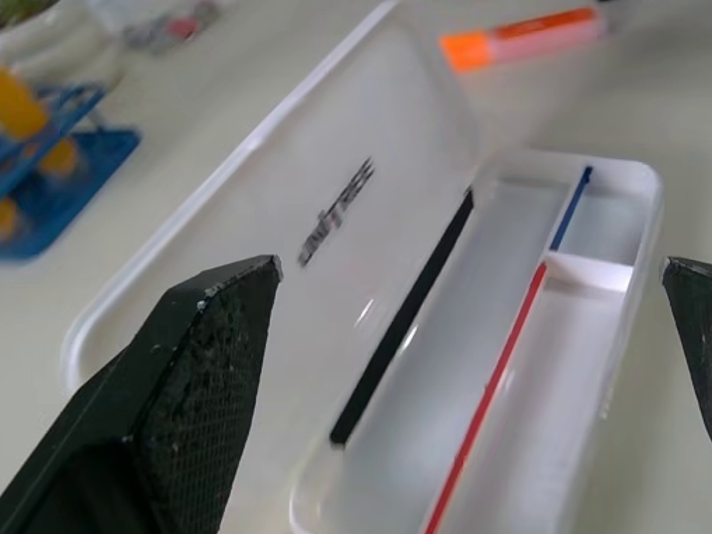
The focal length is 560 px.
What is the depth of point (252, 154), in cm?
18.1
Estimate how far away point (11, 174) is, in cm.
34.6
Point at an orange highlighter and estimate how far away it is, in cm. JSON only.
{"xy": [469, 51], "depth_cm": 37.1}
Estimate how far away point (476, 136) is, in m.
0.28
